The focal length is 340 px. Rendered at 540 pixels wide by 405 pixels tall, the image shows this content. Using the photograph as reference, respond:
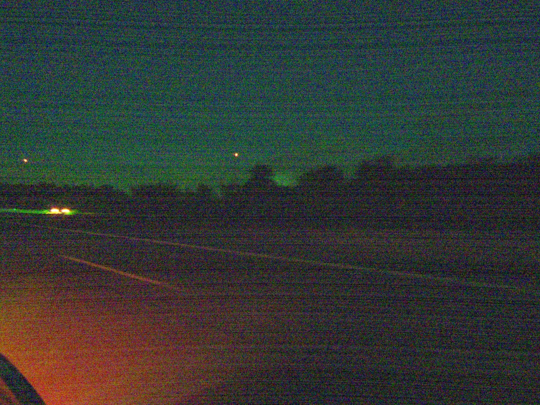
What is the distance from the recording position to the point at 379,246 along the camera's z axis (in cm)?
951

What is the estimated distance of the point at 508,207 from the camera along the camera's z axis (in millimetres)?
26011

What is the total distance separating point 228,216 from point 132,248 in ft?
120

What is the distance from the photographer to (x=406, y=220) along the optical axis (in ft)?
99.2

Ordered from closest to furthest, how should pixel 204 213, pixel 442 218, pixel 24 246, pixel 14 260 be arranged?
pixel 14 260 → pixel 24 246 → pixel 442 218 → pixel 204 213

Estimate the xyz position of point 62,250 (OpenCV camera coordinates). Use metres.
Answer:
(-7.11, 1.60, 11.66)

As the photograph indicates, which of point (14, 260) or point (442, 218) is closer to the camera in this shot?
point (14, 260)

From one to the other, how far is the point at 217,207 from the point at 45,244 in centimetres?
3645

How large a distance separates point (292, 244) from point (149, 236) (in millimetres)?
8602

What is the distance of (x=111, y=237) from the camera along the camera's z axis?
16.5 metres

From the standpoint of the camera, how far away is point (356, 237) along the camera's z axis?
397 inches

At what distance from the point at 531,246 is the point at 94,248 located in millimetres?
12919

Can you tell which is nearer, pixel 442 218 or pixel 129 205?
pixel 442 218

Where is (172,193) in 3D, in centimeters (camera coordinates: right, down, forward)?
(-1687, -148, 5876)

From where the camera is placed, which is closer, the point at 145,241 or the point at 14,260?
the point at 14,260

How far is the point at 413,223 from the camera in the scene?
30170 mm

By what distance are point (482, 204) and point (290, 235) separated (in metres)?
23.2

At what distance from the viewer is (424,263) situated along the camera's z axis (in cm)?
841

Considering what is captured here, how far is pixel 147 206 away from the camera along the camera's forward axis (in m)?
61.7

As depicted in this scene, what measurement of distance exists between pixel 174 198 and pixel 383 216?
1453 inches

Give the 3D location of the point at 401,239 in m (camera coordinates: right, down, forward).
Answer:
(3.61, 0.98, 9.18)

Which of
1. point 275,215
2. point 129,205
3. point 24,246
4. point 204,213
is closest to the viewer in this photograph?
point 24,246

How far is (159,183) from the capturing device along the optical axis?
62.6 metres
